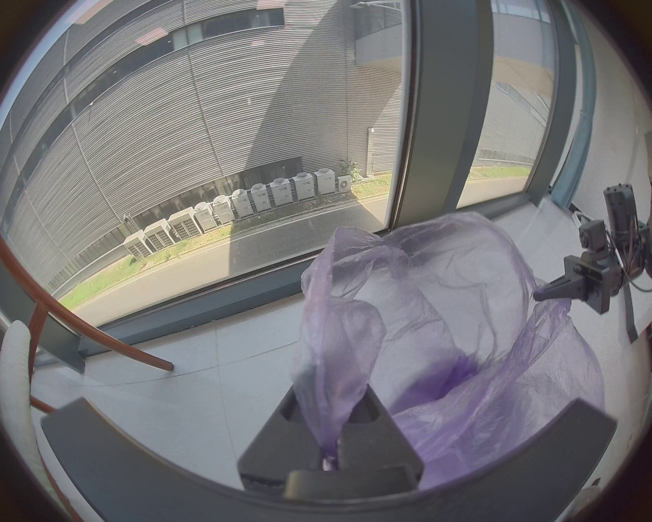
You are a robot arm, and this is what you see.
If I'm looking through this camera, how far away is point column 385, row 119, in cm?
=> Approximately 35 centimeters
Tell me the distance between point column 215, row 258 and point column 385, row 119. I need it in cm.
=> Approximately 57 centimeters
Work out how far point column 191, row 227 is from the camera's viewpoint. I need it in cm.
=> Approximately 37 centimeters
How far into the scene is point column 277, row 220, counting from the camera, in cm?
=> Approximately 45 centimeters
How far does the camera sit from point column 215, row 258, in cm?
=> Approximately 45 centimeters
From this vantage point, how far off is point column 337, row 201, in cm?
=> Approximately 47 centimeters
From where this photo was taken, how far away is point column 378, row 154, in cm?
=> Approximately 41 centimeters
What's the distance from my viewpoint to point column 184, row 388, in cm?
=> Approximately 32 centimeters
